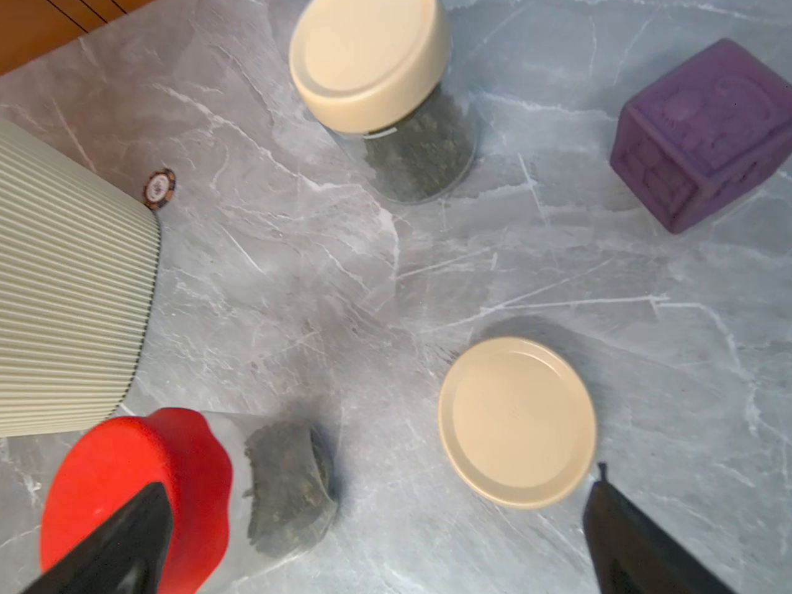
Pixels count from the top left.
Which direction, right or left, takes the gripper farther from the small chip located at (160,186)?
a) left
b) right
b

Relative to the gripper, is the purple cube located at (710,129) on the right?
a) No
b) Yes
b

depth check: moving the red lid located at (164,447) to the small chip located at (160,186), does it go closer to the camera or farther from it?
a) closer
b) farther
b

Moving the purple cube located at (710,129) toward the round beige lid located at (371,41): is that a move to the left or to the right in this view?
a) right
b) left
b

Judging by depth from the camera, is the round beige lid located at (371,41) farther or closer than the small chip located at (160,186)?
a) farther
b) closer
b

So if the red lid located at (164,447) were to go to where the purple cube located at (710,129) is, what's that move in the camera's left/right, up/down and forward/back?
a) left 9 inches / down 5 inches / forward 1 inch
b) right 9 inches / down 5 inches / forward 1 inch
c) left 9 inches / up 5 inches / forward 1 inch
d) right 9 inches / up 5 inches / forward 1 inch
d

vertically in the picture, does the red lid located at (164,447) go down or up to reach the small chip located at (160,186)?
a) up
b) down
a

